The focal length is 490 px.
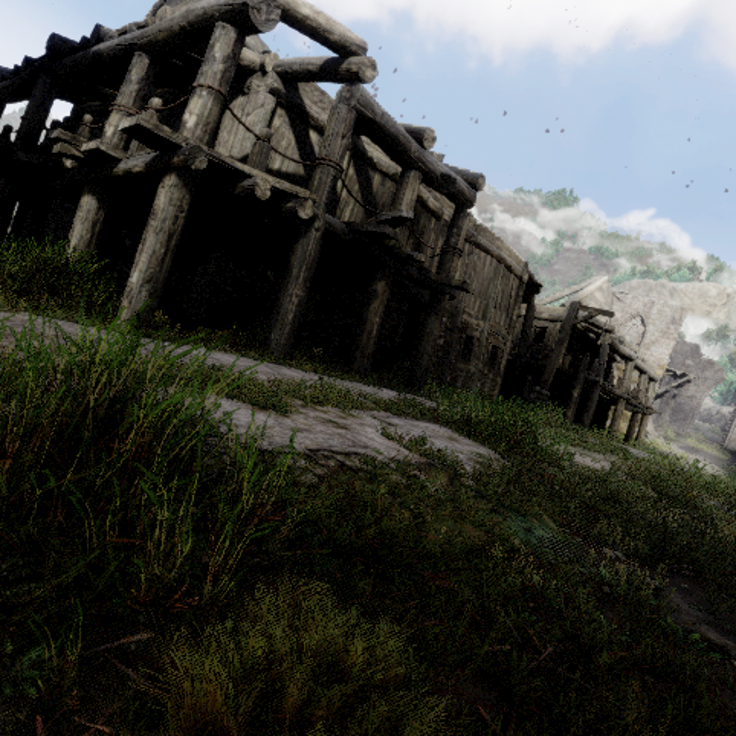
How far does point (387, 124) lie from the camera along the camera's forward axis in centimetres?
868

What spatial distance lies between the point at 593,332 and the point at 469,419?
75.5 feet

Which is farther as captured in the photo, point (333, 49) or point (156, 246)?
point (333, 49)

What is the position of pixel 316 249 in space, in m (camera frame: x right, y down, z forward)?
(-0.85, -1.93, 7.85)

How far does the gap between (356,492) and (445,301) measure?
30.2ft

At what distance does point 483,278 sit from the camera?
17.9m

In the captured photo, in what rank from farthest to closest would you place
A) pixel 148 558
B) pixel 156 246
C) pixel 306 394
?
pixel 156 246 > pixel 306 394 > pixel 148 558

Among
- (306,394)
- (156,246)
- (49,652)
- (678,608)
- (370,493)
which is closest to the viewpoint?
(49,652)

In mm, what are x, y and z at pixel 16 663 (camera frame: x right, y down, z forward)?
(-913, 766, 1207)

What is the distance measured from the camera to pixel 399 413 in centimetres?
623

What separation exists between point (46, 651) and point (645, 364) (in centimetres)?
3507

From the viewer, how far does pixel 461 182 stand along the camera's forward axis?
1101cm

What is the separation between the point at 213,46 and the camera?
616 centimetres

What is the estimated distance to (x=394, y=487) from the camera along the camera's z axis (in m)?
3.13

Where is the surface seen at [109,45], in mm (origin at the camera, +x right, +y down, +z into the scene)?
(-4680, -5846, 8247)

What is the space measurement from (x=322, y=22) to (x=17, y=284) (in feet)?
19.5

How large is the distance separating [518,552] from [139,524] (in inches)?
92.9

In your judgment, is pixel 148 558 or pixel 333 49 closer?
pixel 148 558

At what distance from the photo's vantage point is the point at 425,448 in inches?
165

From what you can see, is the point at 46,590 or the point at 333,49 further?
the point at 333,49

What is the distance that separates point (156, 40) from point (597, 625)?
9069mm

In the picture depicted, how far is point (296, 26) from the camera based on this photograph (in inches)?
282

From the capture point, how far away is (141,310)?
207 cm
